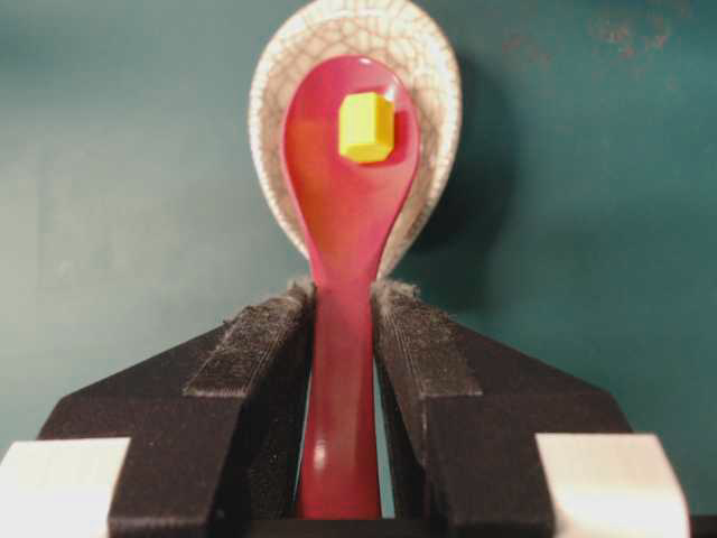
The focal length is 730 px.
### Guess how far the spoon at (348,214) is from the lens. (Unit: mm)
175

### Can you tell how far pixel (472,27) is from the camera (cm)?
23.7

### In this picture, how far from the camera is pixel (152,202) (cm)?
24.9

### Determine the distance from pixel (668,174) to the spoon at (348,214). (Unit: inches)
4.0

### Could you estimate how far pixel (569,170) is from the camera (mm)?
221

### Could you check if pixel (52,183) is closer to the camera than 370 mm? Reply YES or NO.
YES.

